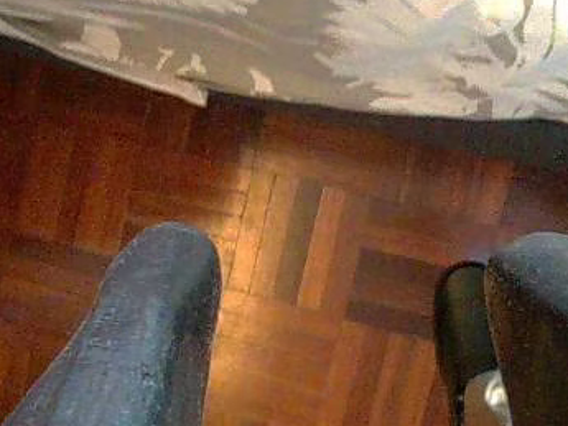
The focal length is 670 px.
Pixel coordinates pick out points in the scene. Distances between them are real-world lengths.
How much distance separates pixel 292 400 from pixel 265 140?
27.3 cm

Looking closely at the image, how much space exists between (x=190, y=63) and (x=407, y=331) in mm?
380

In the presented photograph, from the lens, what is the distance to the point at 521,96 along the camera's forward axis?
0.321 metres

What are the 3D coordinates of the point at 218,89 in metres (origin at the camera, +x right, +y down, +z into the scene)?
(-0.043, -0.081, 0.440)

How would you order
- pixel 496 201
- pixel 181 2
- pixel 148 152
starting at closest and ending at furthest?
pixel 181 2 < pixel 496 201 < pixel 148 152

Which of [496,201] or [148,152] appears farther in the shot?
[148,152]

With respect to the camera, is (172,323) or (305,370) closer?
(172,323)

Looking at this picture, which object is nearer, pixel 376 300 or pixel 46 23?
pixel 46 23

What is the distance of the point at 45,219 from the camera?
0.749 m

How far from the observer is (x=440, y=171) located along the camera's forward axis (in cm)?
65.0

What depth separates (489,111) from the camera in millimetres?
353

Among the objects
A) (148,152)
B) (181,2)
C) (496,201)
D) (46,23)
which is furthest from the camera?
(148,152)

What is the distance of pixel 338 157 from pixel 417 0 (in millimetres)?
408

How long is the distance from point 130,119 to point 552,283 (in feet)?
2.224

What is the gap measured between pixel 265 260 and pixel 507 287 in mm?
600

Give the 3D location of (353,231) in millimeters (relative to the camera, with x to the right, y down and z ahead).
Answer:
(70, 19, 671)

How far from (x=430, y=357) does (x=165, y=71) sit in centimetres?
39.7

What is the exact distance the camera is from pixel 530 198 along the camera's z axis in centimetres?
63.2

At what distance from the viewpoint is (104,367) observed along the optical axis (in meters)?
0.064

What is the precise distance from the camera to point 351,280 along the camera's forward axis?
0.671 metres

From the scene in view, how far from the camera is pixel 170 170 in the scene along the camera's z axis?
0.712m

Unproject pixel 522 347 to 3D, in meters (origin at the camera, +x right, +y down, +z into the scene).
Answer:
(0.033, 0.019, 0.090)

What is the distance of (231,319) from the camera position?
701mm
